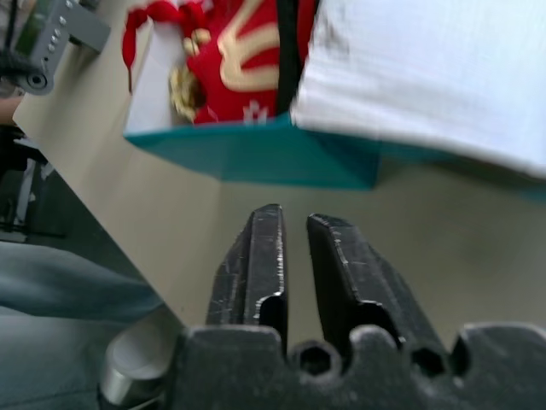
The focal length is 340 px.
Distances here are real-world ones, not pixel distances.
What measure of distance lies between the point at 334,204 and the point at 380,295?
0.464 ft

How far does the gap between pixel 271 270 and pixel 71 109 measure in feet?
1.854

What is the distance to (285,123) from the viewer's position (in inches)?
4.63

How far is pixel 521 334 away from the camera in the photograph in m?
0.060

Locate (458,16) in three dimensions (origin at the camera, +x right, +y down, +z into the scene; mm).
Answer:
(56, -55, 99)

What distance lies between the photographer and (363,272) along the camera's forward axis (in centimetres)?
6.9

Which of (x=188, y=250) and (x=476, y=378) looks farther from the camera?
(x=188, y=250)

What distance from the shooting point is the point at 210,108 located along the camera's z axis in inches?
8.08

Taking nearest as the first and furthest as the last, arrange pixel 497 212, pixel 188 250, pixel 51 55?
pixel 497 212 < pixel 188 250 < pixel 51 55

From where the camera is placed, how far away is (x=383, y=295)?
6.5 cm

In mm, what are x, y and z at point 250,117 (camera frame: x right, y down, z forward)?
(-11, -50, 197)

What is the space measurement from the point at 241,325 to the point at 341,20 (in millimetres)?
100

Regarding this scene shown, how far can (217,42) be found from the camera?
0.695ft

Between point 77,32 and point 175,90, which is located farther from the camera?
point 77,32

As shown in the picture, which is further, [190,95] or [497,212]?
[190,95]

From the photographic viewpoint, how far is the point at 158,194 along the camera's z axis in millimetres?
320

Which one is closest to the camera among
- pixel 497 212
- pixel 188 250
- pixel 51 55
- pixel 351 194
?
pixel 497 212

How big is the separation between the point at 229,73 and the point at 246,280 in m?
0.169

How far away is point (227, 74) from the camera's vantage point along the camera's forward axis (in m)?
0.204

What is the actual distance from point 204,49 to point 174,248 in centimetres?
15.8

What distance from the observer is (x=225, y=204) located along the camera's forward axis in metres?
0.261

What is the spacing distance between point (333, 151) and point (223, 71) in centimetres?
10.2

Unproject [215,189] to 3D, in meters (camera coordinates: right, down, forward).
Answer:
(-0.043, -0.012, 0.272)
